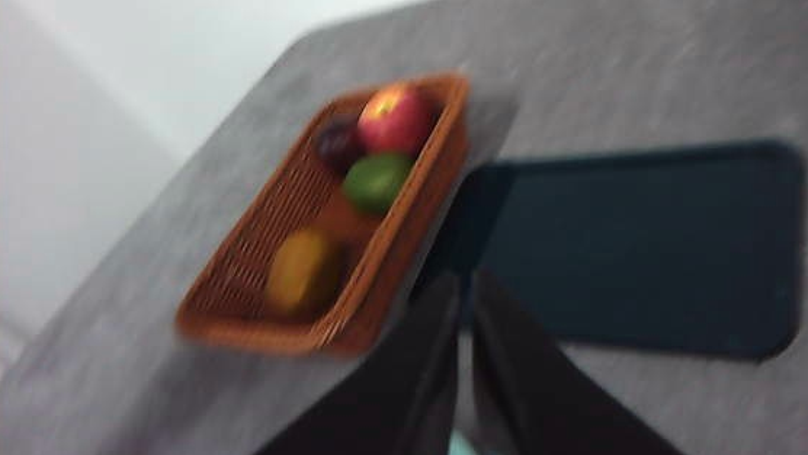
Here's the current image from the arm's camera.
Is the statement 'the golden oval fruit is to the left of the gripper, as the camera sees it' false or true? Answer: true
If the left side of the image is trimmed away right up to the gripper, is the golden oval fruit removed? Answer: yes
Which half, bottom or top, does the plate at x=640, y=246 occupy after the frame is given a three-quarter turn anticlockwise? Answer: bottom
